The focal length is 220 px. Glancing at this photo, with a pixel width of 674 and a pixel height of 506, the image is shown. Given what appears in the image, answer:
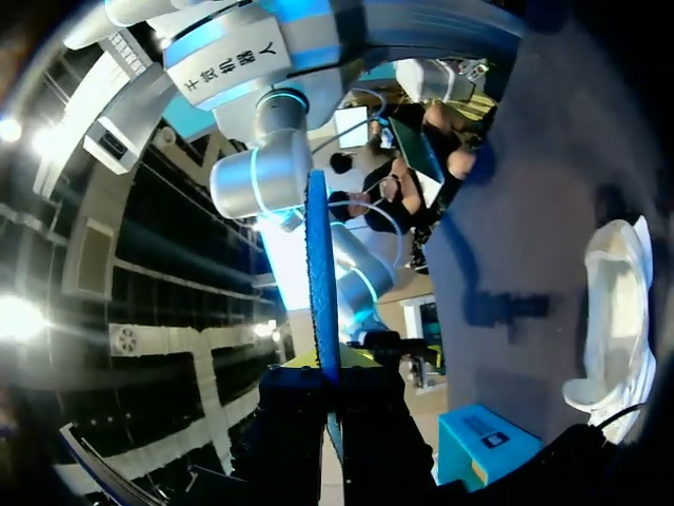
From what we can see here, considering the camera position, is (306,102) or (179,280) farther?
(179,280)

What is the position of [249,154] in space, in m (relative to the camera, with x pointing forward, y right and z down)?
(0.328, -0.145, -0.175)

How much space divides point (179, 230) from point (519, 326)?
214.55 inches

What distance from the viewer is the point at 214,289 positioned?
4940mm

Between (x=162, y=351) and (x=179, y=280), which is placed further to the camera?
(x=179, y=280)

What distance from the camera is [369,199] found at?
4.595 ft

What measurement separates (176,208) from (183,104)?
349.4cm

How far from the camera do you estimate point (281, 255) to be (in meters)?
1.890

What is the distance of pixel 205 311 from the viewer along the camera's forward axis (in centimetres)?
450.6

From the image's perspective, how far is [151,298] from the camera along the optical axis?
3113mm

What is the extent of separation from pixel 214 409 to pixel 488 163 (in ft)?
19.432

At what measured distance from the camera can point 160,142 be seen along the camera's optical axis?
3360 millimetres

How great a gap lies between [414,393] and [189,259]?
16.391 ft

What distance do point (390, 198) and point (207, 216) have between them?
5.328 metres

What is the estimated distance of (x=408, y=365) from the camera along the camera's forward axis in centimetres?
211.9

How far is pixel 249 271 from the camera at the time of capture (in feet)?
21.466

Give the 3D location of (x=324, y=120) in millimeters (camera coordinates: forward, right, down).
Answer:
(513, -27, -365)

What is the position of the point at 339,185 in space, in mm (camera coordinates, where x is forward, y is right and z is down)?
(2232, 47, -758)

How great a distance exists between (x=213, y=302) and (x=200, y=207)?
7.858 ft

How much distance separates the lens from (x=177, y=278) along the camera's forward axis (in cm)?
387.2

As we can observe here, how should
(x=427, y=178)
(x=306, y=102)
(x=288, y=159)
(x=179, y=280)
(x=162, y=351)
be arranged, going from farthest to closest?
1. (x=179, y=280)
2. (x=162, y=351)
3. (x=427, y=178)
4. (x=306, y=102)
5. (x=288, y=159)

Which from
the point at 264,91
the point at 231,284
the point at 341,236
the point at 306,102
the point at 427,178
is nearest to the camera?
the point at 264,91
